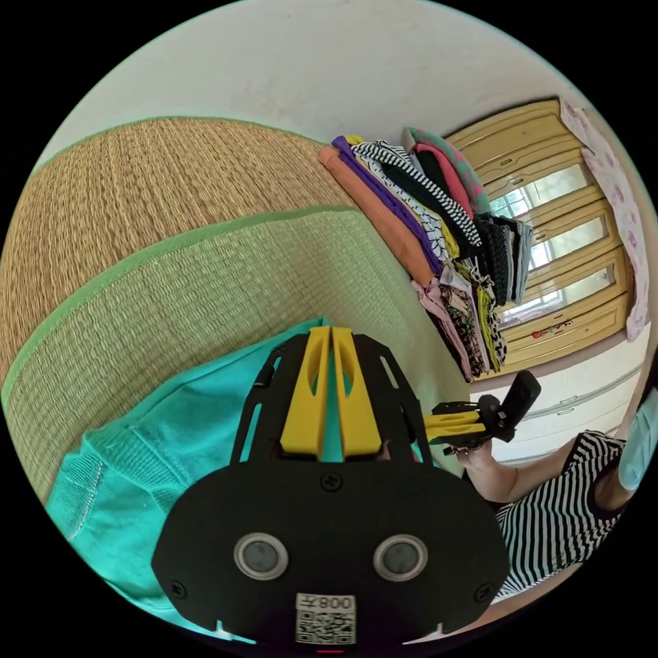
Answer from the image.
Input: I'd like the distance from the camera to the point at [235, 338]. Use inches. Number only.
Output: 7.8
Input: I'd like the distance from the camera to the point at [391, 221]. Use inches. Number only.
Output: 20.3
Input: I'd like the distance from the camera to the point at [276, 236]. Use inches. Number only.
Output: 10.9
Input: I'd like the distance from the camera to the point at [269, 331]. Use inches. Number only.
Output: 9.1
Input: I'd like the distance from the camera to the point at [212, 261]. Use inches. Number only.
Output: 7.9
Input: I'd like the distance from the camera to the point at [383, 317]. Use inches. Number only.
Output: 16.1
